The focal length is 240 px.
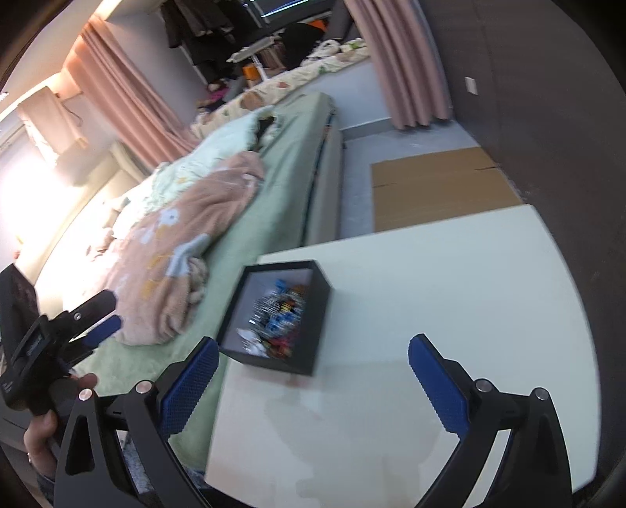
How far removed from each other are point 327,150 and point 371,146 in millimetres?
579

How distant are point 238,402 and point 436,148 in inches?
58.13

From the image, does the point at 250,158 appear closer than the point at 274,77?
Yes

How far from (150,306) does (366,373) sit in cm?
38.9

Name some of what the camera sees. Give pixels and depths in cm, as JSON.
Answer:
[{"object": "jewelry", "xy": [280, 317], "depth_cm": 27.3}]

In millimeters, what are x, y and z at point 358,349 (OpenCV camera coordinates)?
(49, 88, 245)

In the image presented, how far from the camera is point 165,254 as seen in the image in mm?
434

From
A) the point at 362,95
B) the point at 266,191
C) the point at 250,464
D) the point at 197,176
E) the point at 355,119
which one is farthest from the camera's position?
the point at 355,119

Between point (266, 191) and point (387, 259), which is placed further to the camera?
point (266, 191)

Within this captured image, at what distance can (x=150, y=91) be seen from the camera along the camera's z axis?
122.7 cm

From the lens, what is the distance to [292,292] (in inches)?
11.55

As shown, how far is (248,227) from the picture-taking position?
1.661 ft

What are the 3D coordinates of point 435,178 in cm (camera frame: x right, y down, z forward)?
(59.1, -43.2, 100.2)

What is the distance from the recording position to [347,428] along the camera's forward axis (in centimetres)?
19.5

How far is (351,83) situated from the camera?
1.250m

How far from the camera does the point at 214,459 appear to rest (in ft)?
0.694

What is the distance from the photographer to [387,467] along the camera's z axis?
0.154m

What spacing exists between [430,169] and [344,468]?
1.257 meters
